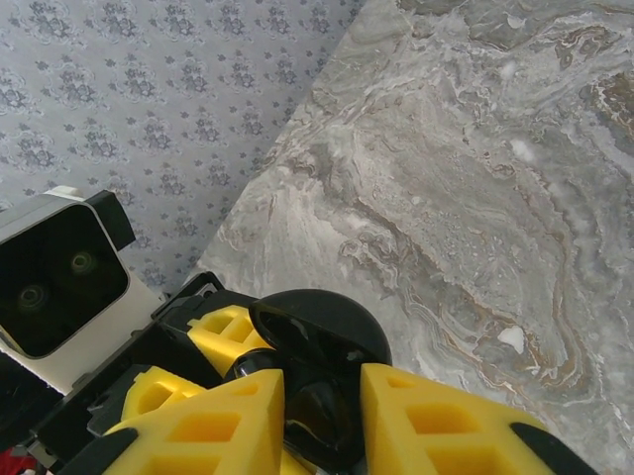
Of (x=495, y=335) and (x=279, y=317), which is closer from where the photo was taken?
(x=279, y=317)

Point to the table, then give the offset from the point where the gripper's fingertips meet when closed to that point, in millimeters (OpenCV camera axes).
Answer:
[475,199], offset (154, -73, 286)

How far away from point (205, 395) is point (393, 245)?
1.197ft

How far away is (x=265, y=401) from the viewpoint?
0.073 meters

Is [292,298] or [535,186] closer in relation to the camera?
[292,298]

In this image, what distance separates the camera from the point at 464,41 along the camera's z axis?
0.482m

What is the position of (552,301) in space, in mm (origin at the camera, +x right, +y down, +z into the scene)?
(181, 50, 298)

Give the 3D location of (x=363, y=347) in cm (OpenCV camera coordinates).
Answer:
(1.1, 2.7, 9.3)

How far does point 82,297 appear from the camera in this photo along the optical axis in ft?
0.462

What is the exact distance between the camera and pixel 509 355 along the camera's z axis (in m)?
0.302

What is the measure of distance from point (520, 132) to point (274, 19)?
48.3 centimetres

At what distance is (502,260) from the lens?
13.27 inches

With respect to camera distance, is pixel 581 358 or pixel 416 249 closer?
pixel 581 358

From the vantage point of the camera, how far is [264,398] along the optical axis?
7.5 cm

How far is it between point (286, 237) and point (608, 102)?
1.291 ft

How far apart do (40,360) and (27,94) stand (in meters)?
0.554

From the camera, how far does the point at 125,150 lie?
619 millimetres

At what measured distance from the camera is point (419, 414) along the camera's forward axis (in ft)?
0.233
